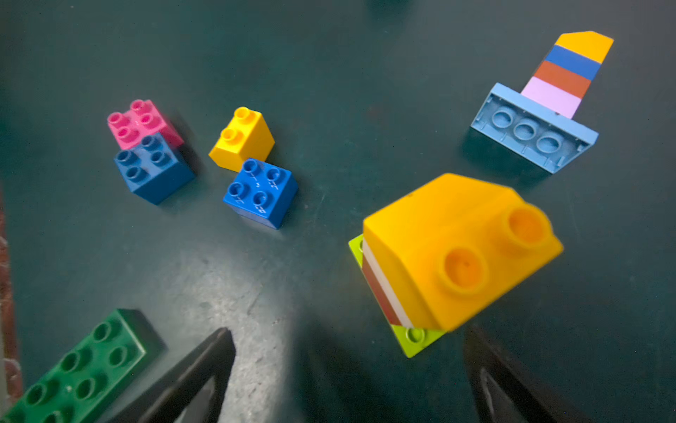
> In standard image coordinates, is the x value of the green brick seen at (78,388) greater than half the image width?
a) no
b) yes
a) no
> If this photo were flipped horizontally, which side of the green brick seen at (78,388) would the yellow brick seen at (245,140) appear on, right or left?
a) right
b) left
b) left
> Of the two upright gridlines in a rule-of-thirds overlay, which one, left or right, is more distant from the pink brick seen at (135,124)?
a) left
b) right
b) right
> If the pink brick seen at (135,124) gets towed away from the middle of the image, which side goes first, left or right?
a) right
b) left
b) left
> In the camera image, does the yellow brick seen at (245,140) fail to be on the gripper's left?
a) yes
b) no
b) no
